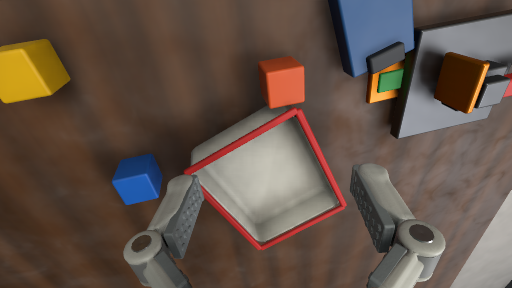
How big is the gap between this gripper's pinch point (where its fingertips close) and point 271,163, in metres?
0.130

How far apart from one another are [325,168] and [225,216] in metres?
0.100

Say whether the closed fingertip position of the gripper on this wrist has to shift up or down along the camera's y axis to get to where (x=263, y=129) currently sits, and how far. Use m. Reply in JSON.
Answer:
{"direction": "up", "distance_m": 0.028}

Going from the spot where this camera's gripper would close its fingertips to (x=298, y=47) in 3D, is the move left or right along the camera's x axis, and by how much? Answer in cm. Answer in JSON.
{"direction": "right", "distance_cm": 2.5}

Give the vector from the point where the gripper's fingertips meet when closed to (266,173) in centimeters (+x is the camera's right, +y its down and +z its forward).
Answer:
(0.2, 1.3, 13.5)

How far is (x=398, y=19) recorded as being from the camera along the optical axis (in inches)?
7.05

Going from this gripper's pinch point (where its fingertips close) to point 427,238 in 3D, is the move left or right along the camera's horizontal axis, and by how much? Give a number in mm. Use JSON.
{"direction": "right", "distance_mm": 43}

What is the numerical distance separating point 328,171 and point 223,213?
102 mm

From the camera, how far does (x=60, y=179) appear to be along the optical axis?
0.709 feet

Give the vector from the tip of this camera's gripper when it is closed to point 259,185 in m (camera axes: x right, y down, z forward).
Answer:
(-0.005, 0.026, 0.143)

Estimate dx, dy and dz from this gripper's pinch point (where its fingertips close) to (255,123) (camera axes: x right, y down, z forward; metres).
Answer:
(-0.009, -0.034, 0.080)

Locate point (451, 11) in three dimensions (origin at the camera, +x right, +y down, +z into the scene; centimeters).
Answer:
(15.8, -10.7, 20.2)

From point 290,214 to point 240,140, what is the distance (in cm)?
13.1

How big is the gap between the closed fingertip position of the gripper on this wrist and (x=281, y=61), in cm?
10.4

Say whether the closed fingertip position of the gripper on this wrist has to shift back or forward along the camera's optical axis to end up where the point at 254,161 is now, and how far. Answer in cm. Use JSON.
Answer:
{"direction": "forward", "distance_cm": 12.4}

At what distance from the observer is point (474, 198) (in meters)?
0.361

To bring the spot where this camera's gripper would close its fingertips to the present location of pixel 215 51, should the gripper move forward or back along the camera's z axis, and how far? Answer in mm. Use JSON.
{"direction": "forward", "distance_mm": 65}

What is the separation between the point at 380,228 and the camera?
8.5 centimetres

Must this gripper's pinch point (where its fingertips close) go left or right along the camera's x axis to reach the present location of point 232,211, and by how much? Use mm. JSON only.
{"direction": "left", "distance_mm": 31}

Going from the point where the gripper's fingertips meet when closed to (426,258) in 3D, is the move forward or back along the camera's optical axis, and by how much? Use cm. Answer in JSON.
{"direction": "back", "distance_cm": 4.4}
